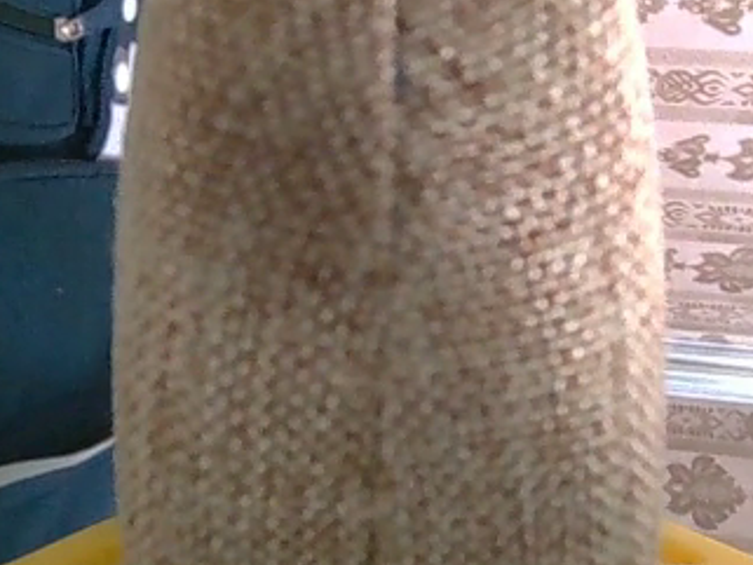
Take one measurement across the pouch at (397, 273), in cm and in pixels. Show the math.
True size ≈ 3.4 cm
Opposite edges: (118, 273), (662, 273)
Size in the image = 662 − 118 = 544 px
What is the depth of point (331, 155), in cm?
5.2
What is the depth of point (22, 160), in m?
0.340
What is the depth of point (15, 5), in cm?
32.9
